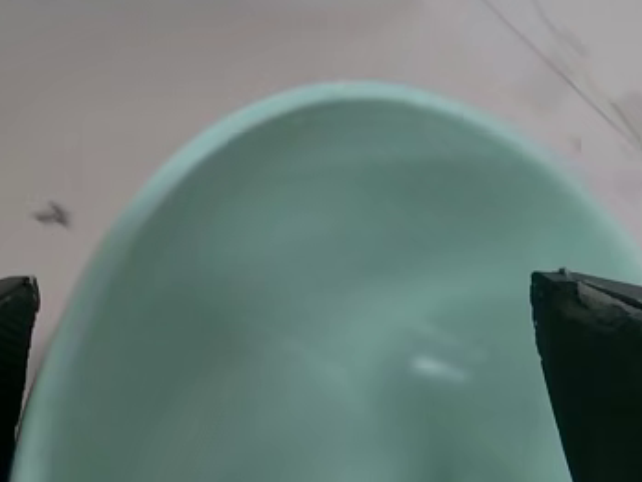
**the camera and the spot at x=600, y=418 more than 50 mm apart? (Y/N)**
Y

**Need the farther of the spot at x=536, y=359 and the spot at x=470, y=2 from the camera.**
spot at x=470, y=2

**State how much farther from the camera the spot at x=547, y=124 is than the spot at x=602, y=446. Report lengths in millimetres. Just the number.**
215

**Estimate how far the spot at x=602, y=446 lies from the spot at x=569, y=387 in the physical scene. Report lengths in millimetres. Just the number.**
11

